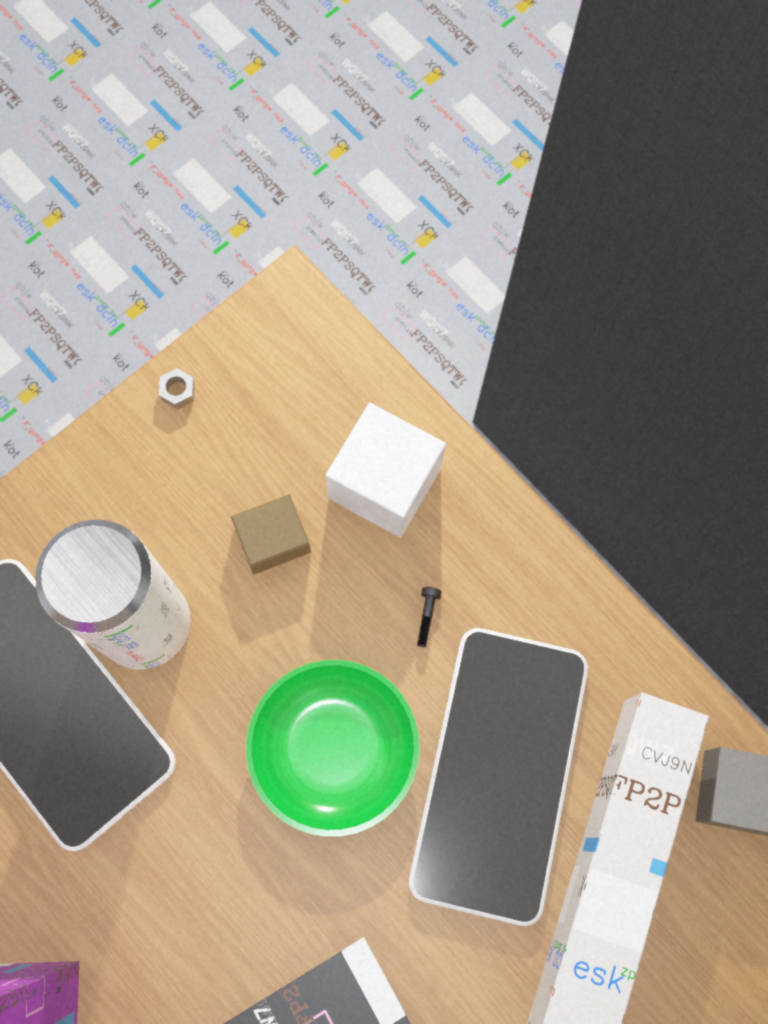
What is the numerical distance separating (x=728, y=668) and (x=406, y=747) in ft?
3.029

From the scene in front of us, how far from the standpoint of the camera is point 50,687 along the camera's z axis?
0.651 m

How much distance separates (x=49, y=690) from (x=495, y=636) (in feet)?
0.811

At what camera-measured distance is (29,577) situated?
0.667 m

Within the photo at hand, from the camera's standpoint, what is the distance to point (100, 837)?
2.095ft

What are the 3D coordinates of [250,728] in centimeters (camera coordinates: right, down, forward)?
(-7.2, 11.6, 63.7)

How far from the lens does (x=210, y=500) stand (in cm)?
68.9

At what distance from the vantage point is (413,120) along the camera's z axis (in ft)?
5.634

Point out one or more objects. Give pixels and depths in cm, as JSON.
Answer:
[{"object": "bowl", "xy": [332, 747], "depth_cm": 64.9}, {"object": "block", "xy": [271, 534], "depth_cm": 66.0}]

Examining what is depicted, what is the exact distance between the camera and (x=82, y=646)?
2.156 ft

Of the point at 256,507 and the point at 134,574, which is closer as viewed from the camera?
the point at 134,574

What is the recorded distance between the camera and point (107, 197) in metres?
1.678

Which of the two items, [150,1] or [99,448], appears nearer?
[99,448]

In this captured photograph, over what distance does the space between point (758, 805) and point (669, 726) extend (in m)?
0.063

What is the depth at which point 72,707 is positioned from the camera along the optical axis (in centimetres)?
64.8

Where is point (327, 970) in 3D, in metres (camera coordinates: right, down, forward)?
(-0.029, 0.237, 0.613)

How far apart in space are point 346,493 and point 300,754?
14.5cm

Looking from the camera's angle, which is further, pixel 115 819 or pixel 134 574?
pixel 115 819
